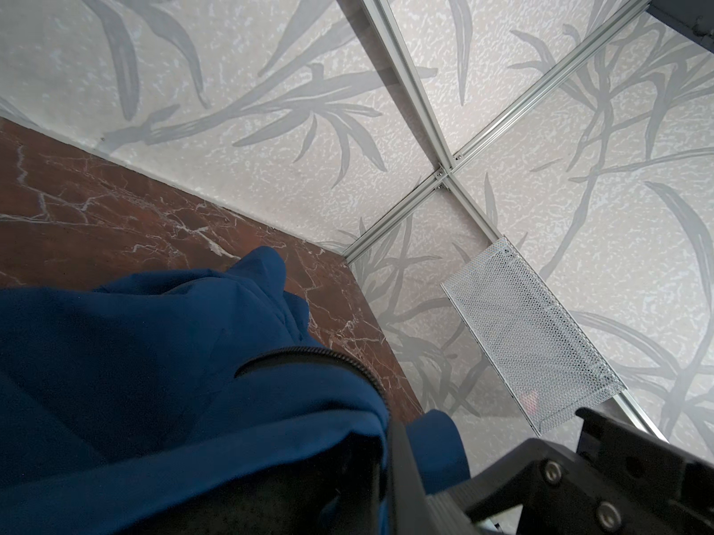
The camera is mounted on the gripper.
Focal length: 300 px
Q1. For this image, determine the depth of the spot at pixel (289, 100).
A1. About 50.4 centimeters.

Q2. Say the depth of the spot at pixel (177, 154).
A2. About 49.0 centimeters.

Q3. Which is nearer to the camera, would you say: the spot at pixel (630, 328) or the spot at pixel (259, 48)?
A3. The spot at pixel (259, 48).

Q4. Quick one: depth of the spot at pixel (134, 343)?
A4. About 22.2 centimeters.

Q5. Determine whether the spot at pixel (566, 223) is located at a distance greater than 30 centimeters from the camera.
A5. Yep.

Q6. how far away is the spot at pixel (633, 129) from the camera in this shot
A6. About 63.1 centimeters.

Q7. Distance, the spot at pixel (177, 154) to the spot at pixel (566, 223)?
A7. About 79.7 centimeters.

Q8. How far is the spot at pixel (630, 328) from the spot at pixel (289, 100)?
A8. About 78.5 centimeters.

